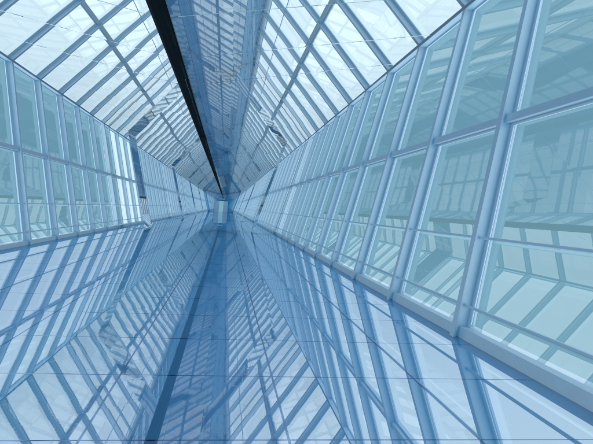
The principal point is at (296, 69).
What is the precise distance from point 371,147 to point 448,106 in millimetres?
4037

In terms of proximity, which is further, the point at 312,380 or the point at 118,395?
the point at 312,380

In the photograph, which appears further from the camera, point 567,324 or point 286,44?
point 567,324

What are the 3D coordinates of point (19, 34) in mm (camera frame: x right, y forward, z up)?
(-5514, 9756, 688)

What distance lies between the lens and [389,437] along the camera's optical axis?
254cm

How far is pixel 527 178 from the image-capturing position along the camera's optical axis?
36554 millimetres

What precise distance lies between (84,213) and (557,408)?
31.4 m

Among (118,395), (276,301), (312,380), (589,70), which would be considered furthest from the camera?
(589,70)

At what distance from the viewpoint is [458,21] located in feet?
28.2

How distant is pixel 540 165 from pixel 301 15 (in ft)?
120

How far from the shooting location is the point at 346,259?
22.8 m

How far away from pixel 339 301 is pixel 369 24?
14.0 ft

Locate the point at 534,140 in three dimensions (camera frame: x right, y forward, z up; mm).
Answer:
(18708, 38491, -5561)

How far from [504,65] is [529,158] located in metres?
7.75

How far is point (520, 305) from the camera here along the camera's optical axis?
110ft

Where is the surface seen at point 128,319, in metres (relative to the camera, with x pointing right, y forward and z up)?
(-1.64, 4.79, -2.44)

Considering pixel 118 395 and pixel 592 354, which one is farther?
pixel 592 354

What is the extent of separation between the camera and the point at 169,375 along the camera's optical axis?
3.28m

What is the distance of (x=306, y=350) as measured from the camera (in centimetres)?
406

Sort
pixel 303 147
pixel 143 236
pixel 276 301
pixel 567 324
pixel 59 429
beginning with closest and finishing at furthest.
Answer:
pixel 59 429 < pixel 276 301 < pixel 143 236 < pixel 303 147 < pixel 567 324

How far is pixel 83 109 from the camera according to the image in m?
19.0

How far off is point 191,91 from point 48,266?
15.6 feet

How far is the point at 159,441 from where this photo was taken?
2.36 metres
